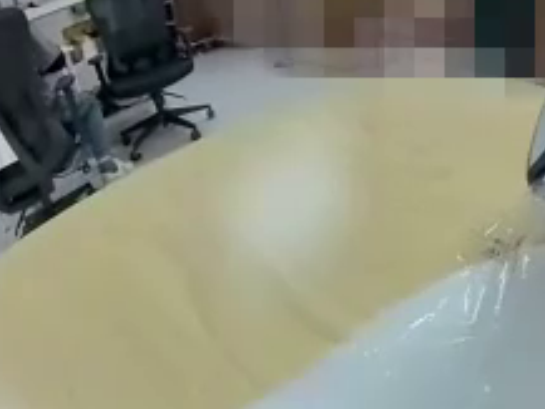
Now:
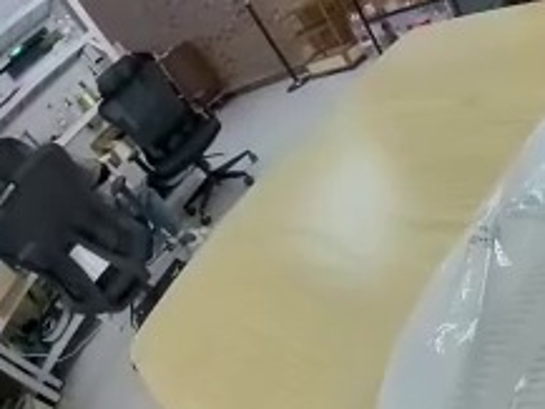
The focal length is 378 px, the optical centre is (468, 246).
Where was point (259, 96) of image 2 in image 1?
[243, 58]
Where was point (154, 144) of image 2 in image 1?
[121, 57]
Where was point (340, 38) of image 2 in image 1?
[342, 39]
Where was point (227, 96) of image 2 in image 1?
[214, 43]
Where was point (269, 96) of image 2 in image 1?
[252, 63]
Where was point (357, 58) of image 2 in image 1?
[351, 66]
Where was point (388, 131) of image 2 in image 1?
[329, 165]
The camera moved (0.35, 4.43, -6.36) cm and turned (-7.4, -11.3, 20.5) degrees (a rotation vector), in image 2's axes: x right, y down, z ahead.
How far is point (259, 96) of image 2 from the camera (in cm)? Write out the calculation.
In image 1: (243, 58)
Lens distortion: too large to triangulate
Depth by eye ~ 376.4 cm
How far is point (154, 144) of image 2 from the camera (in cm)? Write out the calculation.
In image 1: (121, 57)
Lens distortion: too large to triangulate
Depth by eye ~ 209.6 cm
